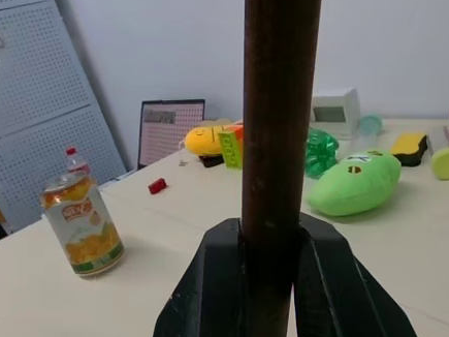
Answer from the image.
Q: For the can near x=73, y=204, is its width over 1.4 inches?
a) No
b) Yes
A: b) Yes
Q: How long is the can near x=73, y=204 from one end to the other?
a) 4.7 inches
b) 7.4 inches
A: a) 4.7 inches
Q: depth of the can near x=73, y=204
a) 17.6 inches
b) 10.3 inches
c) 6.0 inches
d) 30.3 inches
A: a) 17.6 inches
